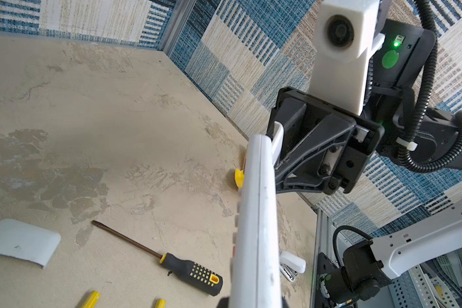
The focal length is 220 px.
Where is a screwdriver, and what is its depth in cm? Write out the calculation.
Pixel: (189, 272)
Edge pixels: (92, 224), (221, 287)
Apparent size = √((221 − 92)² + (287 − 224)²) = 144 px
Physical size ≈ 18.8 cm
Depth = focal length × physical size / apparent size = 220 × 18.8 / 144 = 28.7 cm
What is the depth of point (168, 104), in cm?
55.7
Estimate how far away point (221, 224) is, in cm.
43.1
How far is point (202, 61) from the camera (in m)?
0.729
